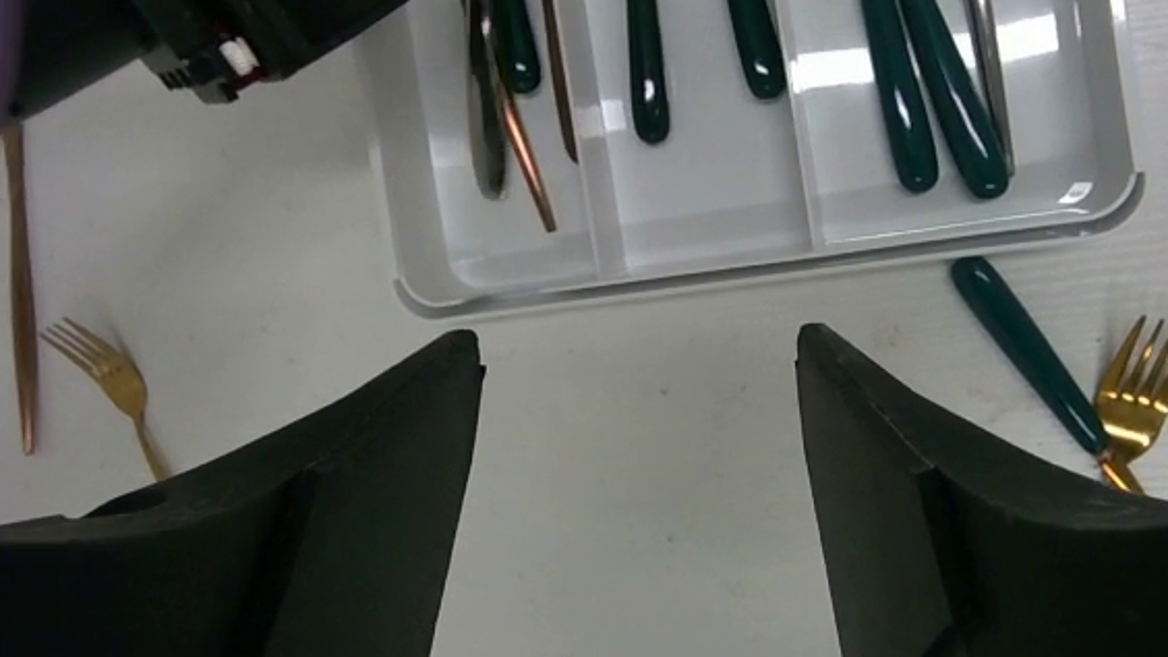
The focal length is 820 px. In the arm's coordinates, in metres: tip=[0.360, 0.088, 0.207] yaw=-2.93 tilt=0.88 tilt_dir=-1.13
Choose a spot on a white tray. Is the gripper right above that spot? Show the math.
White tray: pixel (779, 189)
Where the gripper would land: (771, 275)
Error right in the image ≈ 0.004 m
Error up in the image ≈ 0.032 m
Image right, in the arm's axes = (cos(yaw), sin(yaw)) = (cos(-2.93), sin(-2.93)) = (-0.978, -0.210)
Image up, in the arm's axes = (-sin(yaw), cos(yaw)) = (0.210, -0.978)
Move = error right × image right + error up × image up = 0.004 × (-0.978, -0.210) + 0.032 × (0.210, -0.978) = (0.003, -0.032) m
Target = tip + move = (0.360, 0.088) + (0.003, -0.032) = (0.363, 0.056) m
Length of the move = √(0.003² + (-0.032)²) = 0.032 m
Lined up (within 0.02 m)? 0.032 ≥ 0.02, so no
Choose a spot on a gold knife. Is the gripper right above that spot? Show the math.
Gold knife: pixel (752, 3)
Where the gripper would land: (771, 275)
Error right in the image ≈ -0.004 m
Error up in the image ≈ 0.101 m
Image right, in the arm's axes = (cos(yaw), sin(yaw)) = (cos(-2.93), sin(-2.93)) = (-0.978, -0.210)
Image up, in the arm's axes = (-sin(yaw), cos(yaw)) = (0.210, -0.978)
Move = error right × image right + error up × image up = -0.004 × (-0.978, -0.210) + 0.101 × (0.210, -0.978) = (0.025, -0.098) m
Target = tip + move = (0.360, 0.088) + (0.025, -0.098) = (0.385, -0.010) m
Length of the move = √(0.025² + (-0.098)²) = 0.101 m
Lined up (within 0.02 m)? 0.101 ≥ 0.02, so no
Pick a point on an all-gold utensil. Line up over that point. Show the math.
All-gold utensil: pixel (112, 372)
Where the gripper would land: (771, 275)
Error right in the image ≈ -0.330 m
Error up in the image ≈ -0.053 m
Image right, in the arm's axes = (cos(yaw), sin(yaw)) = (cos(-2.93), sin(-2.93)) = (-0.978, -0.210)
Image up, in the arm's axes = (-sin(yaw), cos(yaw)) = (0.210, -0.978)
Move = error right × image right + error up × image up = -0.330 × (-0.978, -0.210) + (-0.053) × (0.210, -0.978) = (0.312, 0.121) m
Target = tip + move = (0.360, 0.088) + (0.312, 0.121) = (0.672, 0.209) m
Length of the move = √(0.312² + 0.121²) = 0.335 m
Already lined up (within 0.02 m)? 0.335 ≥ 0.02, so no
